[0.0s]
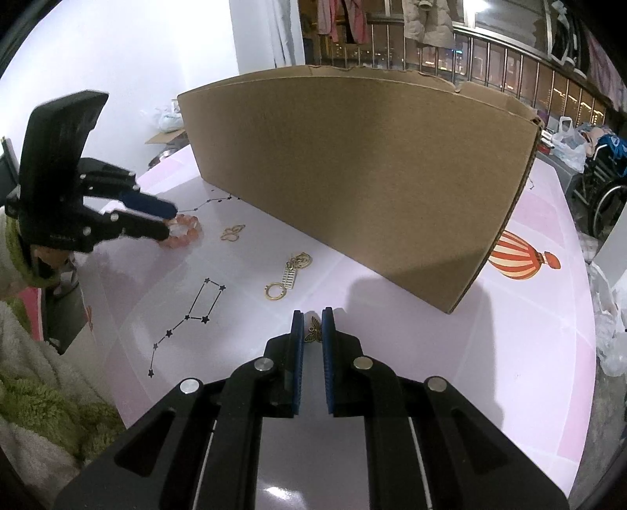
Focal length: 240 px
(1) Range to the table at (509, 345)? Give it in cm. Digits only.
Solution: 10.3
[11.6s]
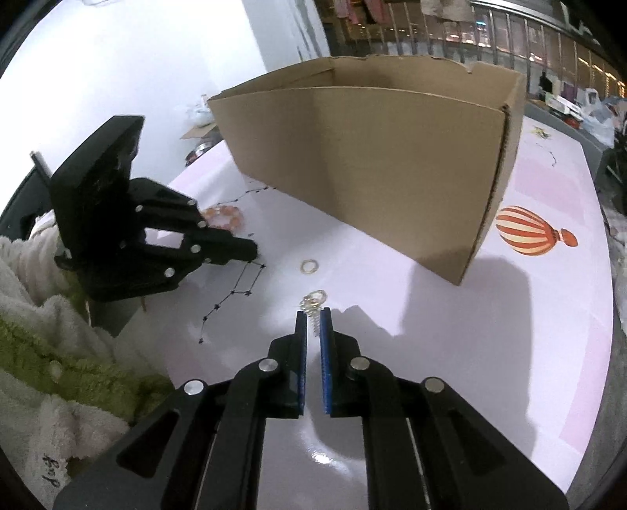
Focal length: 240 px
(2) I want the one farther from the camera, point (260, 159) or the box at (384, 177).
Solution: point (260, 159)
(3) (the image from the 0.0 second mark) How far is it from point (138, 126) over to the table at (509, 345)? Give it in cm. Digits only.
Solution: 176.0
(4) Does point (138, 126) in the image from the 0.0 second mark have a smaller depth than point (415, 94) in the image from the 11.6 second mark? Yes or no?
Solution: no
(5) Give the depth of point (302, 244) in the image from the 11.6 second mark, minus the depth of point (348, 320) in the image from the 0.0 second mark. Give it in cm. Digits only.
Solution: 6.1
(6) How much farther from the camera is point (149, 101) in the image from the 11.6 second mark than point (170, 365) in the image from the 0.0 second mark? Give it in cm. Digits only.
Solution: 83.0
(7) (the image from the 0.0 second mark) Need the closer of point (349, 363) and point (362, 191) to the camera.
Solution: point (349, 363)
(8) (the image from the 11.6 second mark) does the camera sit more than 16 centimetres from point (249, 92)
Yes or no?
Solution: yes
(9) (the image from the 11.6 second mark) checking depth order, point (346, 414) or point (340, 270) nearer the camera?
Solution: point (346, 414)
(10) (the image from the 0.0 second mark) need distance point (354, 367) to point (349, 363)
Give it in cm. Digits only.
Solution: 0.6
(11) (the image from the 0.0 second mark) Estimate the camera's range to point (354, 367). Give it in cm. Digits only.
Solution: 7.6
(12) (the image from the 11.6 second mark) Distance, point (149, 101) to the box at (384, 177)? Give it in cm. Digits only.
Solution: 156.9
